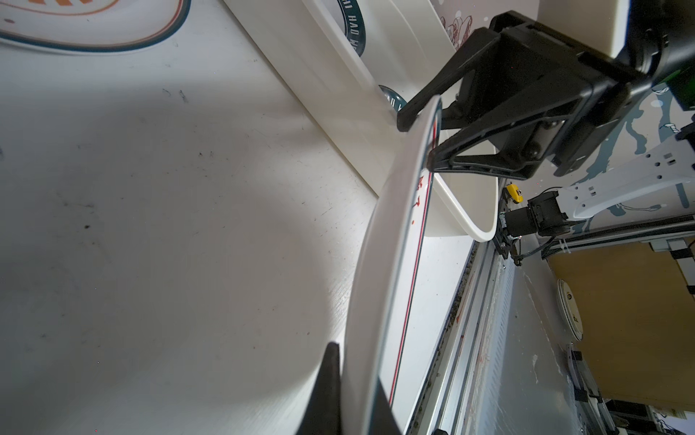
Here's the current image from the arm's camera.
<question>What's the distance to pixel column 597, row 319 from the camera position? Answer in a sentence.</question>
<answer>Looking through the camera, pixel column 597, row 319 is about 84.7 centimeters away.</answer>
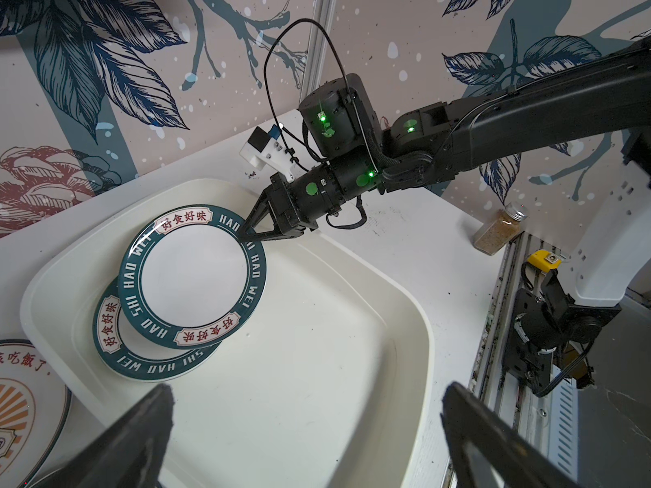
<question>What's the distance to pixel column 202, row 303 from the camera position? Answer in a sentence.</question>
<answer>Looking through the camera, pixel column 202, row 303 is about 35.5 centimeters away.</answer>
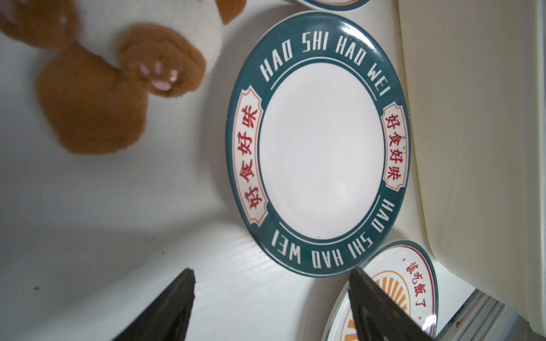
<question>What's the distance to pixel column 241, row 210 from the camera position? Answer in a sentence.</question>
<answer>Looking through the camera, pixel column 241, row 210 is about 11.3 centimeters away.</answer>
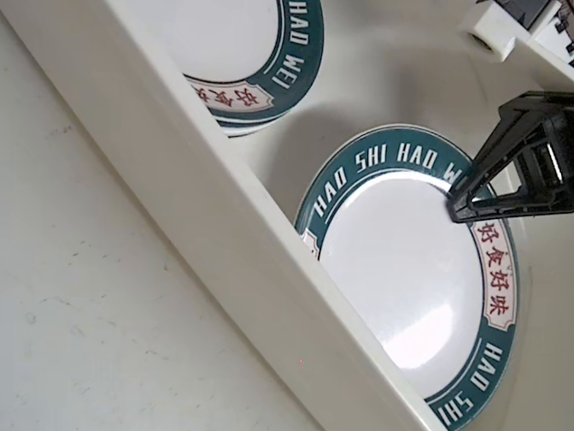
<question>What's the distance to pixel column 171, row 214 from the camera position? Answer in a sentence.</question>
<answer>Looking through the camera, pixel column 171, row 214 is about 26.2 centimeters away.</answer>
